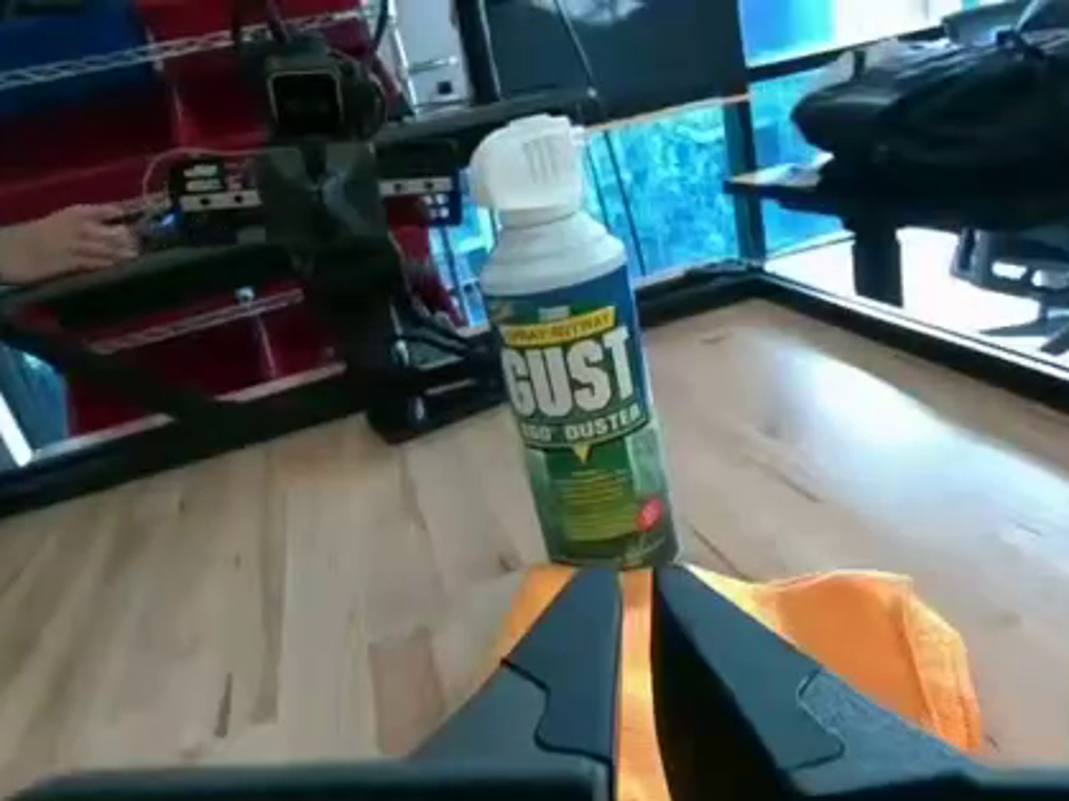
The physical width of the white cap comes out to 2 inches.
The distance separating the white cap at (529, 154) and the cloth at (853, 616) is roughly 9 inches.
